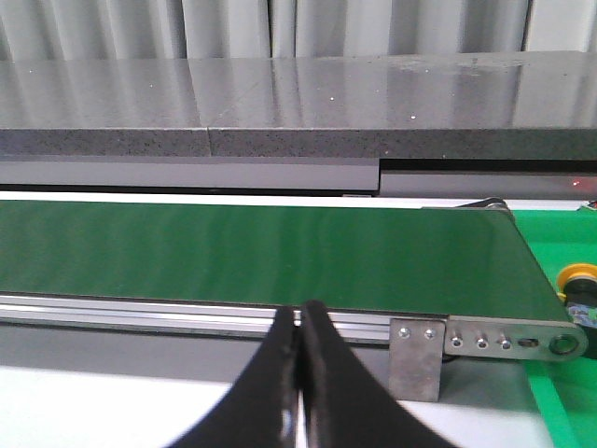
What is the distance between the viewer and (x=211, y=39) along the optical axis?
3.828 ft

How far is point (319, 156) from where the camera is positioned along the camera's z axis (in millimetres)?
579

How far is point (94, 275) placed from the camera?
34.7 cm

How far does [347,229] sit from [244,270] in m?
0.100

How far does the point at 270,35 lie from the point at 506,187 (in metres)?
0.787

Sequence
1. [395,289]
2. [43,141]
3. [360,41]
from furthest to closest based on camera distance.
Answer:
1. [360,41]
2. [43,141]
3. [395,289]

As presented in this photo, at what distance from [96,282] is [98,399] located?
8.2 cm

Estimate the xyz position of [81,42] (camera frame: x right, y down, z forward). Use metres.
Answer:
(-0.573, -0.447, 1.198)

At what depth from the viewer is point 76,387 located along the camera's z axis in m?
0.338

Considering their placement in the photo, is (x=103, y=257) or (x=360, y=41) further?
(x=360, y=41)

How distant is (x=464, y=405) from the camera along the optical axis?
12.13 inches

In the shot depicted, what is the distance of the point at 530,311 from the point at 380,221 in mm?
147

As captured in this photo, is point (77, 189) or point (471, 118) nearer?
point (471, 118)

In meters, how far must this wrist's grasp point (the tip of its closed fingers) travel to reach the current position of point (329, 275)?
0.217

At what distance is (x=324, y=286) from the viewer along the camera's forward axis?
1.055 ft

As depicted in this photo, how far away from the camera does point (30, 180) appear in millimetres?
672

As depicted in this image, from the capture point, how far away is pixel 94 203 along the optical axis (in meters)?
0.462

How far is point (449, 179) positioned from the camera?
1.914ft

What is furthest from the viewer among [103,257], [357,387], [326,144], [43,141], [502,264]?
[43,141]

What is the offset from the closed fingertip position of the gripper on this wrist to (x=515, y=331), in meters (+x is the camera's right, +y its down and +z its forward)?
(0.127, 0.039, 0.159)

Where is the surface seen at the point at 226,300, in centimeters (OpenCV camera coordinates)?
(-5.2, 5.9, 31.4)

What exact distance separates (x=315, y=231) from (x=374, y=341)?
11.8 centimetres

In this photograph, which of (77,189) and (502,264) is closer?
(502,264)

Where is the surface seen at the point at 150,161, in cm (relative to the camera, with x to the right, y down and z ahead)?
(-20.8, -7.2, 62.9)

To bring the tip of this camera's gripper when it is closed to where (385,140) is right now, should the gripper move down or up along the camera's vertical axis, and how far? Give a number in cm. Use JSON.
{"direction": "up", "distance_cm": 12.2}

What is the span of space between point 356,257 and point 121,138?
40.3cm

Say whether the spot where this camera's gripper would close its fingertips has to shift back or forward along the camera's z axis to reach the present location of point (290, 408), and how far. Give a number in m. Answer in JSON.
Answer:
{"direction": "back", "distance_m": 0.045}
